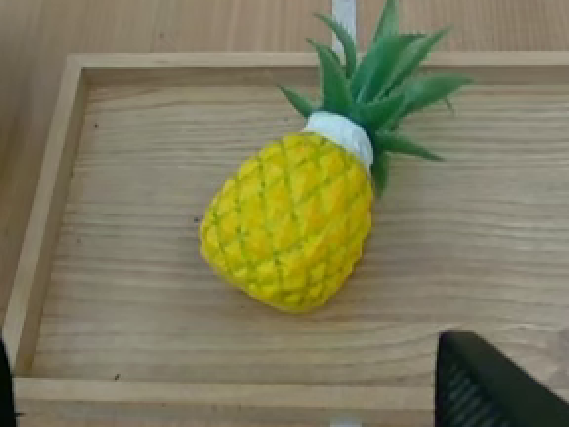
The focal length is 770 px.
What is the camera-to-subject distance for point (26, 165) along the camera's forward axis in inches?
14.40

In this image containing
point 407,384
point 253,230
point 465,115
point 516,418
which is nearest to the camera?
point 516,418

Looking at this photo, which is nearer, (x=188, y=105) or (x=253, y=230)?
(x=253, y=230)

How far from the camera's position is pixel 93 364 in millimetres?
311

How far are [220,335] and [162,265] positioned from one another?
4.0 centimetres

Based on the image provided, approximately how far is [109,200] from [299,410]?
0.13 meters

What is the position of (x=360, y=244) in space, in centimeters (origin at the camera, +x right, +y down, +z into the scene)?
(2.8, 1.1, 28.8)

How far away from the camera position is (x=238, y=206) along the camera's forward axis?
10.83 inches

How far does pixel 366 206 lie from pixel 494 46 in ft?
0.45

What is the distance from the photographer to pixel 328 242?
27.2 cm

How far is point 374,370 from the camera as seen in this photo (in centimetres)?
30.0

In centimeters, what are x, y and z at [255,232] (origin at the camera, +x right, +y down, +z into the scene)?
(-1.0, 0.6, 26.9)

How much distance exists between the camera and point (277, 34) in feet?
1.27

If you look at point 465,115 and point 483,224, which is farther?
point 465,115

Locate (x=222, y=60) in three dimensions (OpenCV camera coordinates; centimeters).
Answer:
(-2.9, -7.1, 35.3)

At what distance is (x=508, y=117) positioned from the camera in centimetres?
34.3

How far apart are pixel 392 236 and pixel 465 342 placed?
0.21 meters

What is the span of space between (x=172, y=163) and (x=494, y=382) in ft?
0.88

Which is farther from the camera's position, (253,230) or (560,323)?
(560,323)

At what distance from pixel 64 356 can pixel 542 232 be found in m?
0.20

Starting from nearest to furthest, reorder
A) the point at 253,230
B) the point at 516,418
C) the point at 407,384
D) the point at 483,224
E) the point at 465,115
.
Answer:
the point at 516,418 → the point at 253,230 → the point at 407,384 → the point at 483,224 → the point at 465,115

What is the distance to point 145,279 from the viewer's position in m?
0.33

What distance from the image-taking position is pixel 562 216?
0.32 metres
